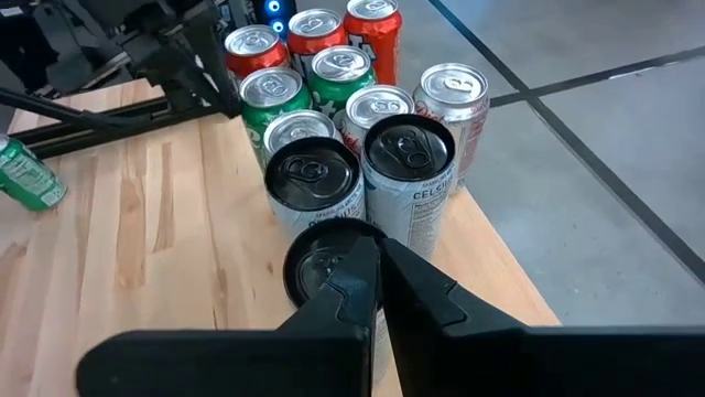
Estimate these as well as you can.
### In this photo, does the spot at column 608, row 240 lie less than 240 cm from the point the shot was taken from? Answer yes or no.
yes

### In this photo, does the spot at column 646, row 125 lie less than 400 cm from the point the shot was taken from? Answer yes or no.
yes

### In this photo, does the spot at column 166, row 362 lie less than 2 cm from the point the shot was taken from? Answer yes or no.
no

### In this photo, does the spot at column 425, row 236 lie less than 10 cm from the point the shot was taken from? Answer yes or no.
no

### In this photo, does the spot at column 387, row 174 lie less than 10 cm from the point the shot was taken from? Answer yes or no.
no

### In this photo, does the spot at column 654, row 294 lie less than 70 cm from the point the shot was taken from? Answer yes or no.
no

